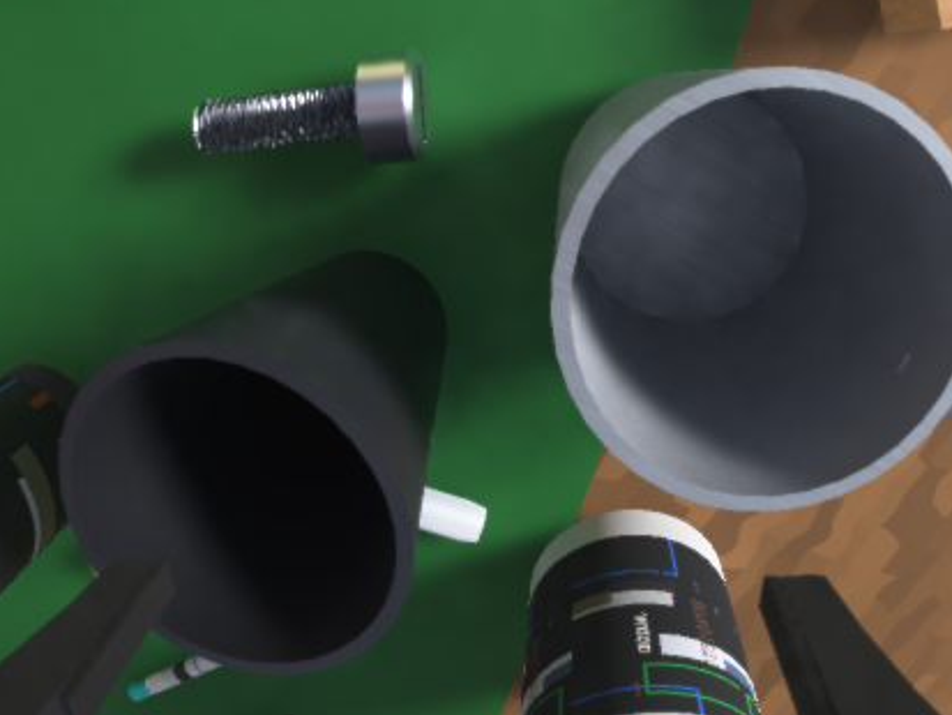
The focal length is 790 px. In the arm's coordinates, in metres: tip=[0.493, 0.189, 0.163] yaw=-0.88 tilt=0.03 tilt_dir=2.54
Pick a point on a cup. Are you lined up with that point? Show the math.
Cup: at (268, 462)
Going straight down, the gripper lands at: (526, 265)
Error right in the picture ≈ -0.065 m
Error up in the picture ≈ -0.040 m
Picture right, in the arm's axes = (cos(yaw), sin(yaw)) = (cos(-0.88), sin(-0.88)) = (0.637, -0.771)
Picture up, in the arm's axes = (-sin(yaw), cos(yaw)) = (0.771, 0.637)
Move = error right × picture right + error up × picture up = -0.065 × (0.637, -0.771) + (-0.040) × (0.771, 0.637) = (-0.072, 0.025) m
Target = tip + move = (0.493, 0.189) + (-0.072, 0.025) = (0.421, 0.214) m
Length of the move = √((-0.072)² + 0.025²) = 0.076 m
Lined up (within 0.02 m)? 0.076 ≥ 0.02, so no
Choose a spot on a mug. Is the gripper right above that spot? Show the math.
Mug: at (768, 284)
Going straight down, the gripper lands at: (526, 265)
Error right in the picture ≈ 0.071 m
Error up in the picture ≈ -0.004 m
Picture right, in the arm's axes = (cos(yaw), sin(yaw)) = (cos(-0.88), sin(-0.88)) = (0.637, -0.771)
Picture up, in the arm's axes = (-sin(yaw), cos(yaw)) = (0.771, 0.637)
Move = error right × picture right + error up × picture up = 0.071 × (0.637, -0.771) + (-0.004) × (0.771, 0.637) = (0.042, -0.057) m
Target = tip + move = (0.493, 0.189) + (0.042, -0.057) = (0.535, 0.132) m
Length of the move = √(0.042² + (-0.057)²) = 0.071 m
Lined up (within 0.02 m)? 0.071 ≥ 0.02, so no
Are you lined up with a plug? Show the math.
Plug: at (450, 515)
Going straight down, the gripper lands at: (526, 265)
Error right in the picture ≈ -0.024 m
Error up in the picture ≈ -0.078 m
Picture right, in the arm's axes = (cos(yaw), sin(yaw)) = (cos(-0.88), sin(-0.88)) = (0.637, -0.771)
Picture up, in the arm's axes = (-sin(yaw), cos(yaw)) = (0.771, 0.637)
Move = error right × picture right + error up × picture up = -0.024 × (0.637, -0.771) + (-0.078) × (0.771, 0.637) = (-0.075, -0.031) m
Target = tip + move = (0.493, 0.189) + (-0.075, -0.031) = (0.418, 0.158) m
Length of the move = √((-0.075)² + (-0.031)²) = 0.081 m
Lined up (within 0.02 m)? 0.081 ≥ 0.02, so no
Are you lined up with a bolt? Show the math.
Bolt: at (330, 114)
Going straight down, the gripper lands at: (526, 265)
Error right in the picture ≈ -0.049 m
Error up in the picture ≈ 0.046 m
Picture right, in the arm's axes = (cos(yaw), sin(yaw)) = (cos(-0.88), sin(-0.88)) = (0.637, -0.771)
Picture up, in the arm's axes = (-sin(yaw), cos(yaw)) = (0.771, 0.637)
Move = error right × picture right + error up × picture up = -0.049 × (0.637, -0.771) + 0.046 × (0.771, 0.637) = (0.004, 0.067) m
Target = tip + move = (0.493, 0.189) + (0.004, 0.067) = (0.497, 0.256) m
Length of the move = √(0.004² + 0.067²) = 0.067 m
Lined up (within 0.02 m)? 0.067 ≥ 0.02, so no
